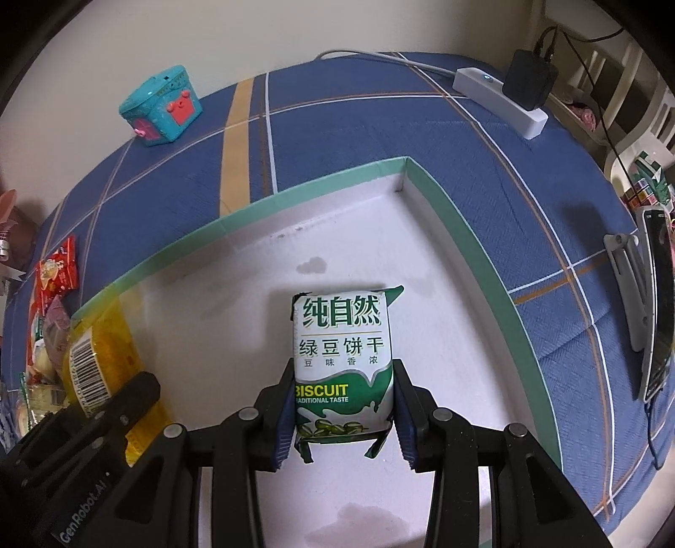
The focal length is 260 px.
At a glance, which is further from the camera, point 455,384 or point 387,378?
point 455,384

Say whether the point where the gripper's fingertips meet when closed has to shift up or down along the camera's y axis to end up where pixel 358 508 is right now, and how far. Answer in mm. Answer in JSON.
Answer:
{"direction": "down", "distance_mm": 77}

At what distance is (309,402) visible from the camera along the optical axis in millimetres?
95

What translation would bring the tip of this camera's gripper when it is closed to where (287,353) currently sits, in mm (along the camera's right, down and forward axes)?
(-30, -6, 6)

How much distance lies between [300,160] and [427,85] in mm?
196

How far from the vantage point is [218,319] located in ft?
0.47

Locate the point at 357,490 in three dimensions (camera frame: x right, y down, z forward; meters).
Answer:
(0.009, 0.102, 0.109)

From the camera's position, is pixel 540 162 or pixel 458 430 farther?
pixel 540 162

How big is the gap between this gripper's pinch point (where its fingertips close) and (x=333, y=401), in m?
0.04

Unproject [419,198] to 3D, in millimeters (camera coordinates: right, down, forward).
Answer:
(48, -61, 148)

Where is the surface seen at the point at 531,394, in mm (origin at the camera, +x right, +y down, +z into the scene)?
(97, 50, 99)

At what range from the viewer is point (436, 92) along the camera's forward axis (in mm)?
209

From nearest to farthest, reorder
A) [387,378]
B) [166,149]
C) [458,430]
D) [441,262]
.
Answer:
1. [458,430]
2. [387,378]
3. [441,262]
4. [166,149]

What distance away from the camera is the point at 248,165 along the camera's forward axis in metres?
0.18

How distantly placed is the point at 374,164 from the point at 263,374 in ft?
0.44

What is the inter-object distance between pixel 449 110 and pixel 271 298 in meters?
0.25

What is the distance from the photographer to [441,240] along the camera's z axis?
0.470ft

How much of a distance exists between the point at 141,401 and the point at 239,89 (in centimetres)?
36.8

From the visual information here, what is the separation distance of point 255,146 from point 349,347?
0.19 m

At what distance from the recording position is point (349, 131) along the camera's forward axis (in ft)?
0.61

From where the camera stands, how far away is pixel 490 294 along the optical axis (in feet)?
0.39

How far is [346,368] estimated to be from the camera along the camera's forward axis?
0.324 feet

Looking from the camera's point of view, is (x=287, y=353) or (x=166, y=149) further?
(x=166, y=149)

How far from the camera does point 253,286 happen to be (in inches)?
5.87

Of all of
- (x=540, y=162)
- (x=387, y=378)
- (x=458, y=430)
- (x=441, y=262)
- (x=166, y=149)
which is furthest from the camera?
(x=166, y=149)

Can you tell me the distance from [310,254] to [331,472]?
0.12 m

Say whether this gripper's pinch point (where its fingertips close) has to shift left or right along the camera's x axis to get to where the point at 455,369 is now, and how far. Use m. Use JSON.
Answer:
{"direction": "right", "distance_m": 0.060}
